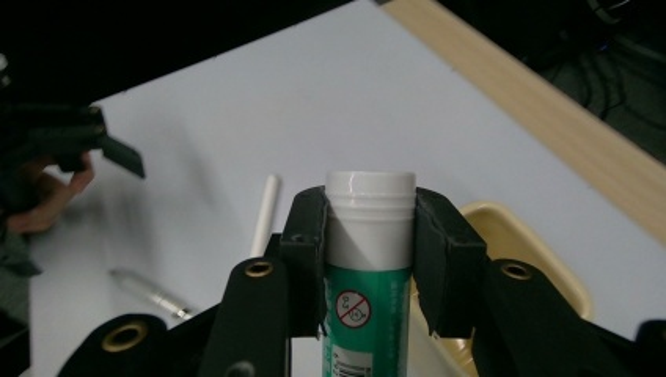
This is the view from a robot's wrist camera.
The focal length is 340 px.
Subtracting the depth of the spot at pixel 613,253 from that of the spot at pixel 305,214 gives -201 mm.
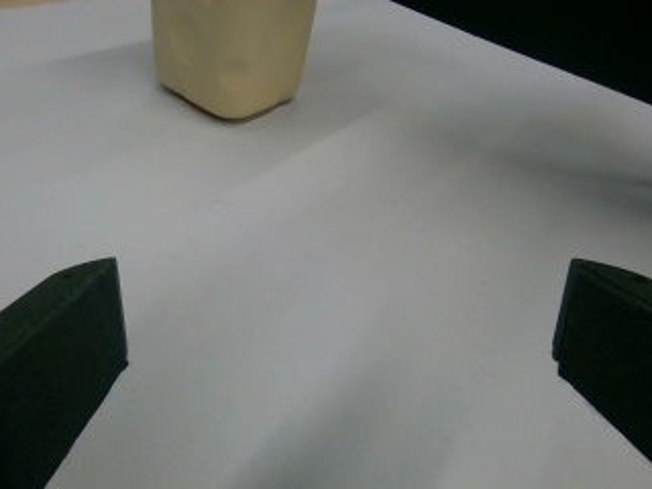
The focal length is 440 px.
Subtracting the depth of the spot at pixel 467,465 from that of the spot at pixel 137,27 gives 194 mm.
